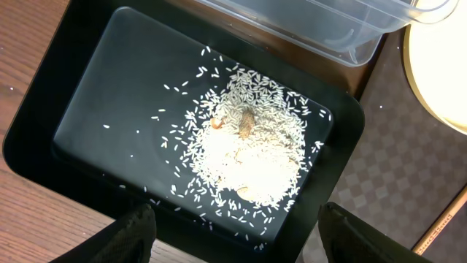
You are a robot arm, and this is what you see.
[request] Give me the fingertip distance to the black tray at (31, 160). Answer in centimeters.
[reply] My estimate: 22.1 cm.
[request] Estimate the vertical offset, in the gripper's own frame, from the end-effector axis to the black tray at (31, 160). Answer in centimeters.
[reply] Move the gripper 4.6 cm down.
